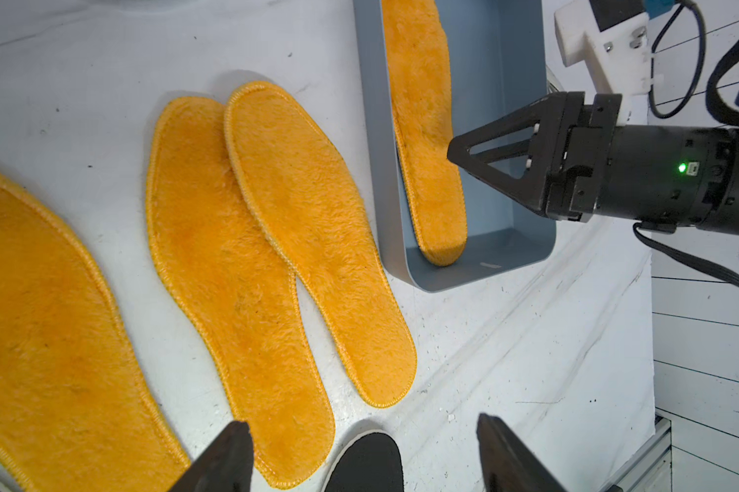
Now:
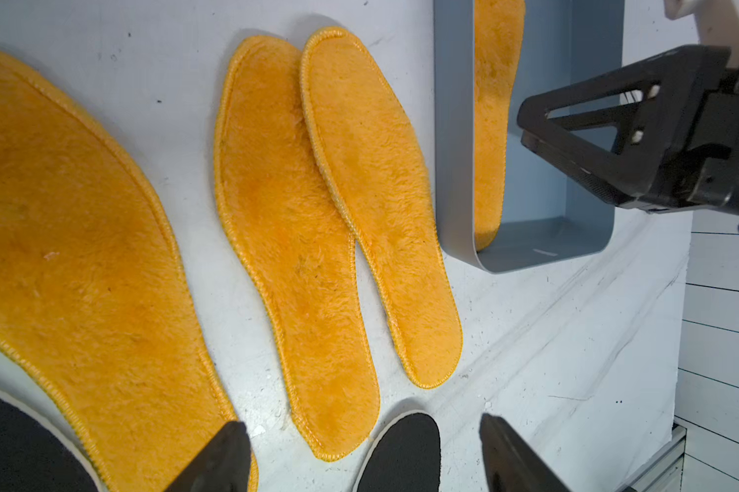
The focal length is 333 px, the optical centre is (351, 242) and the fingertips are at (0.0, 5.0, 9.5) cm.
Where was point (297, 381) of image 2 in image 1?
[245, 413]
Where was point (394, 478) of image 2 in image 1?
out of view
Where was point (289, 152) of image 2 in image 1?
[220, 199]
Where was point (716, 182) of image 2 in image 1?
[585, 194]
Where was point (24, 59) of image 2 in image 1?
out of view
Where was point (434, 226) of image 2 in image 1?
[375, 252]
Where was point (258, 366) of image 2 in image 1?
[205, 402]
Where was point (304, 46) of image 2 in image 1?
[227, 102]
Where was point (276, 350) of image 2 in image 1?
[222, 386]
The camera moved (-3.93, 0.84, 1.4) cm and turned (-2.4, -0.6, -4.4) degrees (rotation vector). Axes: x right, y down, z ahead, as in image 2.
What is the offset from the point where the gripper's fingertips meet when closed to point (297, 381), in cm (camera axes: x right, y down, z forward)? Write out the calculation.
In image 1: (245, 413)
Lens distortion: small
Without the rotation = (245, 413) rotated by (2.4, 0.6, 4.4) degrees = (239, 387)
Disparity in x = 239 - 297 = -58 px
Pixels from centre = 239 - 351 = -112 px
Depth = (focal length * move right - pixels from centre * move ahead) / disparity = (333 * (-3.93) - (-112) * 1.4) / (-58) = (-1308.69 - (-156.8)) / (-58) = -1151.89 / (-58) = 19.9 cm
Right of the camera: about -3.2 cm
Down from the camera: about 7.7 cm
From the fingertips = (right, down, depth) - fingertips = (-3.2, 7.7, 19.9) - (0.0, 5.0, 9.5) = (-3.2, 2.7, 10.4) cm
Between the fingers? no
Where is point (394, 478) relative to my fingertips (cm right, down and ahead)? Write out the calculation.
In image 1: out of view, so can't triangulate
Depth by eye: about 24.4 cm
Right of the camera: about 3.1 cm
Down from the camera: about 16.2 cm
From the fingertips = (right, down, depth) - fingertips = (3.1, 16.2, 24.4) - (0.0, 5.0, 9.5) = (3.1, 11.2, 14.9) cm
Between the fingers? no
